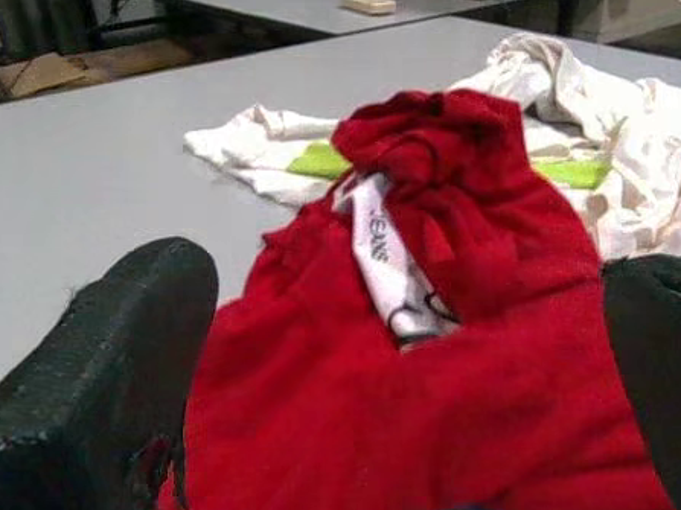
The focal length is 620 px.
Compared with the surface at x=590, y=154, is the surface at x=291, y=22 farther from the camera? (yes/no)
yes
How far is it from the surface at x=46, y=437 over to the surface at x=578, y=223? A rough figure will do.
287 millimeters
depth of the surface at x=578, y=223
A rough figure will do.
303 millimeters
